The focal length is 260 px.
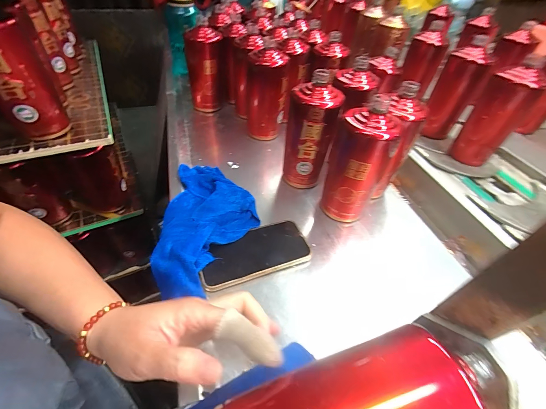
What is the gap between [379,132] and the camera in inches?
13.17

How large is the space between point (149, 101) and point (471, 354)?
239.7 cm

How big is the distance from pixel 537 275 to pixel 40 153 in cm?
61.2

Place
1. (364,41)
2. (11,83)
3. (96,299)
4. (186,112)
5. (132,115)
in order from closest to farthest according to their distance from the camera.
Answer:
(96,299)
(11,83)
(186,112)
(364,41)
(132,115)

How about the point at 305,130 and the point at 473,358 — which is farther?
the point at 305,130

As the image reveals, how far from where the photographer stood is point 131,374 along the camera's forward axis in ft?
0.63

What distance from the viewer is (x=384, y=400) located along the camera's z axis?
0.568 feet

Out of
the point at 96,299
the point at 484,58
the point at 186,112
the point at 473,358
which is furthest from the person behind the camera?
the point at 186,112

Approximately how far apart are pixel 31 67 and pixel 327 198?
487 mm

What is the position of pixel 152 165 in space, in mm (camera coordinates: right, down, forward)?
(-690, -221, 1490)

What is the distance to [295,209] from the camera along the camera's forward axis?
1.523ft

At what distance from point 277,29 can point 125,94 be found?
1.83 meters

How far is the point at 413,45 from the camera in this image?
22.32 inches

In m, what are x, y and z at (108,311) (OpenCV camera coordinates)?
(-0.148, 0.096, 0.235)

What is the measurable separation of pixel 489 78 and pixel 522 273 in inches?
18.19

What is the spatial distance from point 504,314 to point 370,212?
28.9 cm

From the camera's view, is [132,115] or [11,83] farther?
[132,115]

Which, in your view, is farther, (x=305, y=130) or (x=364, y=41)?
(x=364, y=41)

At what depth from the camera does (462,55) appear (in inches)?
18.68

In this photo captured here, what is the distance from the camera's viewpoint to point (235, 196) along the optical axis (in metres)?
0.44

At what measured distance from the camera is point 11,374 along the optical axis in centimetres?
16.7

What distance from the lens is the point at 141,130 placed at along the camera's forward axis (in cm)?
180.5

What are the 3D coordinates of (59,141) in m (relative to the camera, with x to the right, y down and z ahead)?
(-0.359, -0.107, 0.441)
